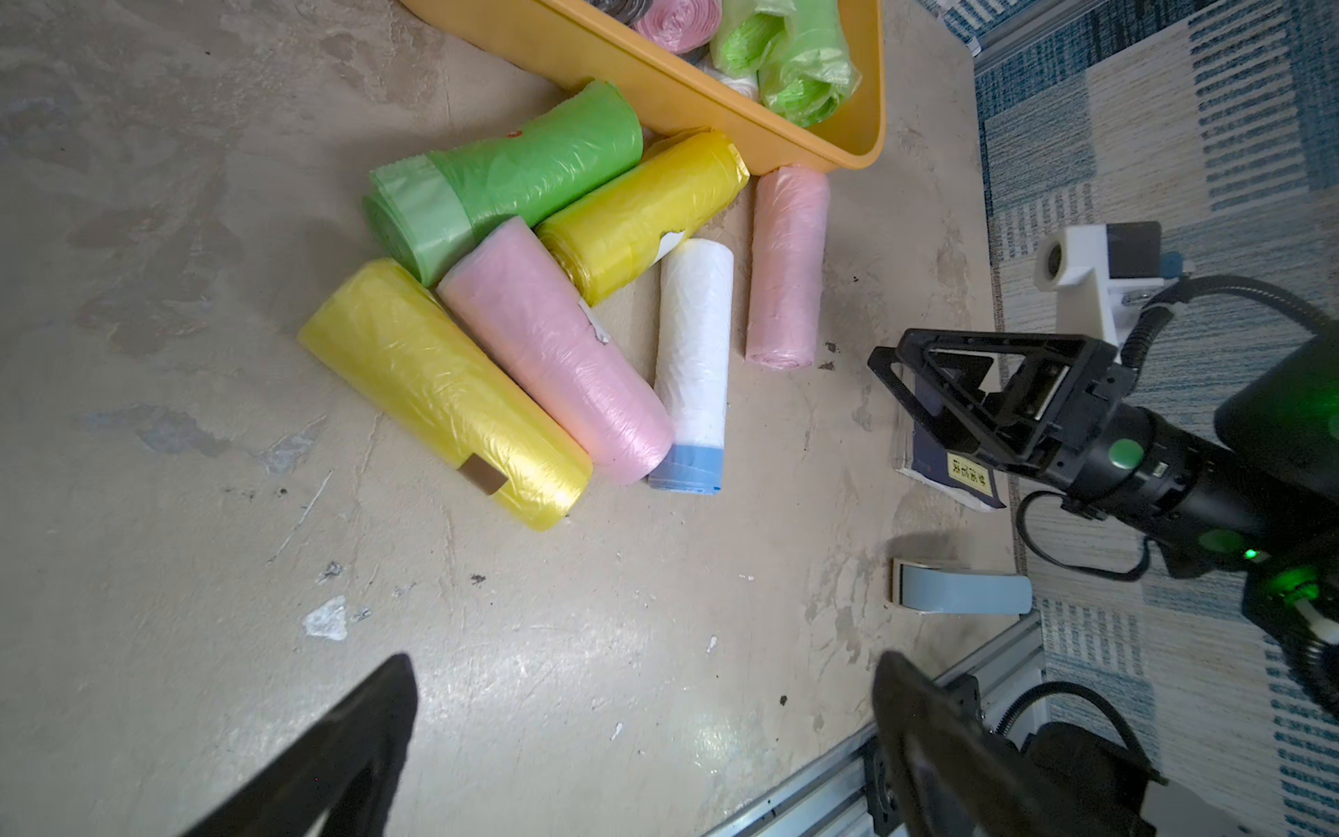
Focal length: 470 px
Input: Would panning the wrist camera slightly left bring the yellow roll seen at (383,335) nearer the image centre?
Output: yes
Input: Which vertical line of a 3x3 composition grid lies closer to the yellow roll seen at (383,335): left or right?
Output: left
